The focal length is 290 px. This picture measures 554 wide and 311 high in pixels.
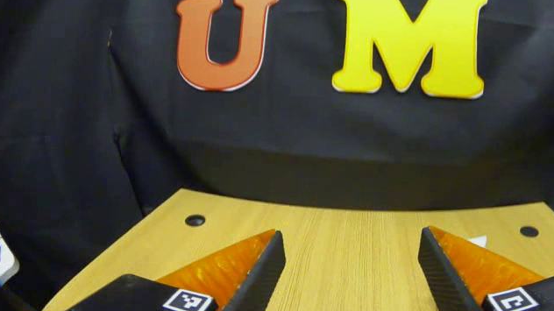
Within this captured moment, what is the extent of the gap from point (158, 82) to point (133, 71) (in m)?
0.074

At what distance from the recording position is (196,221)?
0.555 m

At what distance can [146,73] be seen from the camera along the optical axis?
476 millimetres

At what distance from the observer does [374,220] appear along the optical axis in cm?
49.5

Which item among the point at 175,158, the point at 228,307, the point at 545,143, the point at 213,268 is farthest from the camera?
the point at 175,158

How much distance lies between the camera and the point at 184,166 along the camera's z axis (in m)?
0.558

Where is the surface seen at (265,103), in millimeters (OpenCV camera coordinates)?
(-20, -91, 436)

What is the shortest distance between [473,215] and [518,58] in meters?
0.359

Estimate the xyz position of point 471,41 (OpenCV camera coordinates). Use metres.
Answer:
(0.277, -0.189, 0.305)

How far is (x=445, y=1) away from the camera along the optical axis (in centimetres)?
28.8

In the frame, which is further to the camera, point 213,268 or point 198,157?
point 198,157

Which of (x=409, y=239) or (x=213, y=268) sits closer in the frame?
(x=213, y=268)

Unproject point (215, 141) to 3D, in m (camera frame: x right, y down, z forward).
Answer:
(-0.112, -0.026, 0.496)

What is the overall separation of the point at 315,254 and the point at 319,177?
15.4 cm

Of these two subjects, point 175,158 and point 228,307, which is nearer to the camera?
point 228,307

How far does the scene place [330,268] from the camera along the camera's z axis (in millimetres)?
425

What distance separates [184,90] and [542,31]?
0.617 m

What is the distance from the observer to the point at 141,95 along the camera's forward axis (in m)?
0.500

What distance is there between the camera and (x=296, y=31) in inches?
14.82

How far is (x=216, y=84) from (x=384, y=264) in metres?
0.432

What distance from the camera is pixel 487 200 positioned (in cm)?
43.3

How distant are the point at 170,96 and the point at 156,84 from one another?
0.138 ft

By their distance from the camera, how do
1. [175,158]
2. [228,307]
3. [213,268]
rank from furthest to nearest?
[175,158] → [213,268] → [228,307]
